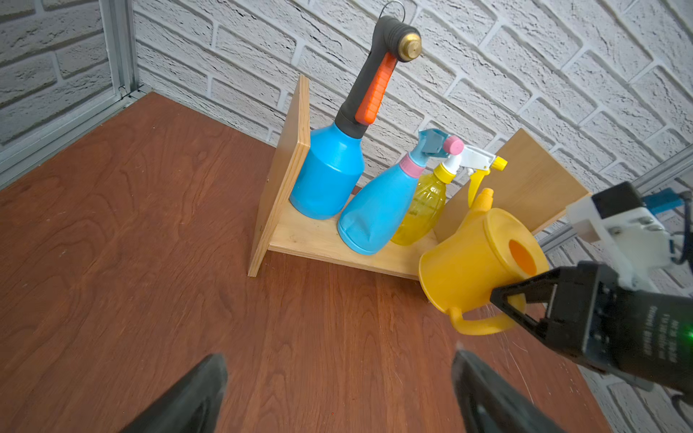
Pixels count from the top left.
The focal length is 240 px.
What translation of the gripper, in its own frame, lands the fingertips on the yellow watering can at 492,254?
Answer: right: 16.5cm, down: 6.1cm and forward: 16.0cm
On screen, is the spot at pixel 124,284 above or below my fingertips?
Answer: above
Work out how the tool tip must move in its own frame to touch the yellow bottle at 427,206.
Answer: right: 13.4cm, down: 6.2cm and forward: 28.7cm
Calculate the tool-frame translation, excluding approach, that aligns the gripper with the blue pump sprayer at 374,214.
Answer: right: 4.5cm and down: 5.2cm
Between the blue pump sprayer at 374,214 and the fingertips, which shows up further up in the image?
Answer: the blue pump sprayer at 374,214
